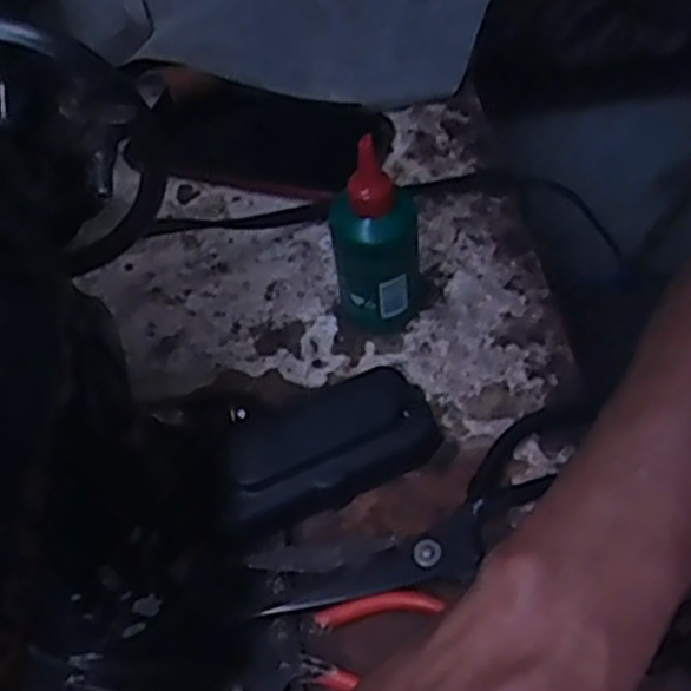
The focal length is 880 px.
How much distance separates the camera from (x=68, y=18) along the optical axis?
59.4 centimetres

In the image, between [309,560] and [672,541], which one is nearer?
[672,541]

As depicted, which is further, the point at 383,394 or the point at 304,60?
the point at 304,60

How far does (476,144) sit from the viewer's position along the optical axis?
0.514 metres

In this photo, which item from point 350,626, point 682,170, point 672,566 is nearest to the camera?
point 672,566

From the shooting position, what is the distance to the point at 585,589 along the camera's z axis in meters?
0.272

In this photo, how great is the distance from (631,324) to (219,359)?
674 millimetres

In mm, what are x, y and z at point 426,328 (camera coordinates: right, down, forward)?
(41, -9, 451)

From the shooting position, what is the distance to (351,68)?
53.9 centimetres

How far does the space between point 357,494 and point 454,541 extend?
0.051 meters

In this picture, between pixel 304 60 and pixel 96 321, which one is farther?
pixel 304 60

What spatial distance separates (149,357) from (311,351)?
8.5 centimetres

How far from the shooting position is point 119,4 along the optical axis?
1.866ft

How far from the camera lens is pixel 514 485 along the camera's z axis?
396mm

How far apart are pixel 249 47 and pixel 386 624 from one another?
359 mm

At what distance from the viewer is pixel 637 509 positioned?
10.95 inches

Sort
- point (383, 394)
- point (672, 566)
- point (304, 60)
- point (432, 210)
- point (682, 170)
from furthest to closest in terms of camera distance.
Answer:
point (682, 170), point (304, 60), point (432, 210), point (383, 394), point (672, 566)

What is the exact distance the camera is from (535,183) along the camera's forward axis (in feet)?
3.630

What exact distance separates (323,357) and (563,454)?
12.6 centimetres

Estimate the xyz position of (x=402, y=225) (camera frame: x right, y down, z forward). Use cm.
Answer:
(2.6, -5.5, 40.0)

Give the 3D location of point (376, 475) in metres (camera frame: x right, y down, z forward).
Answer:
(0.014, 0.059, 0.401)

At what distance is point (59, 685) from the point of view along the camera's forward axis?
1.194ft

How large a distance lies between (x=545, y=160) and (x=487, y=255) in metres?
0.655
